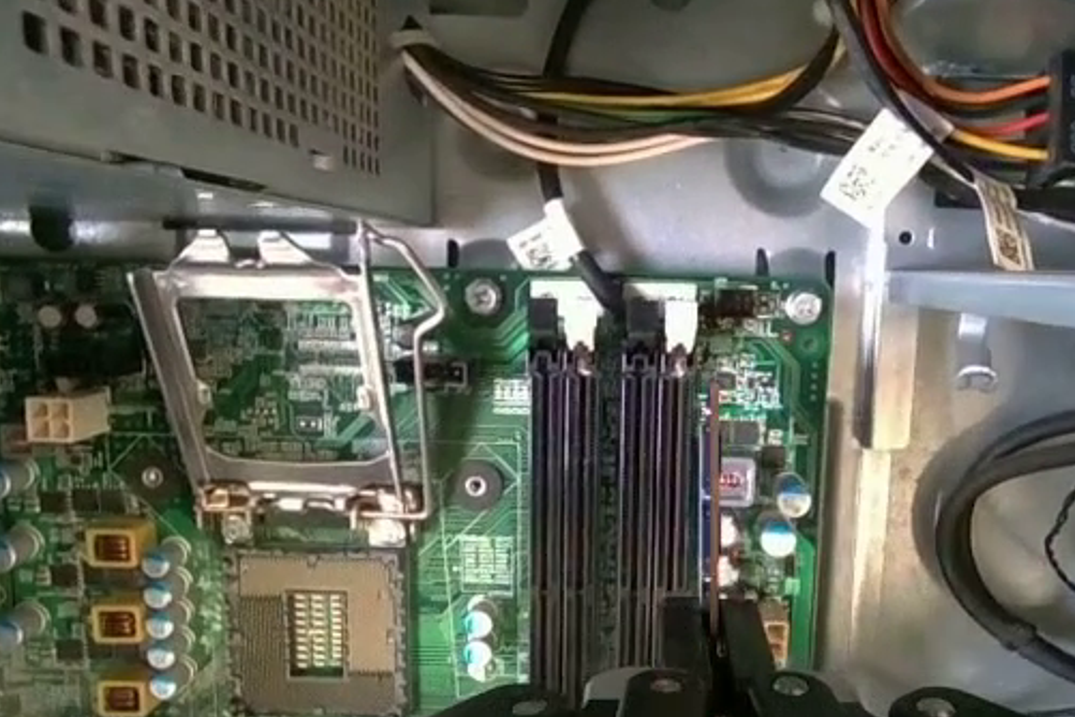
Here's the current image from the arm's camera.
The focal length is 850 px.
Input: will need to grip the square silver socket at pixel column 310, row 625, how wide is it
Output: Probably around 1.6 in.
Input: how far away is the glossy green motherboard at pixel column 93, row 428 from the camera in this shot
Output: It's about 7.4 in away.
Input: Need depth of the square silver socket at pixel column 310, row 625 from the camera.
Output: Depth: 7.9 in.
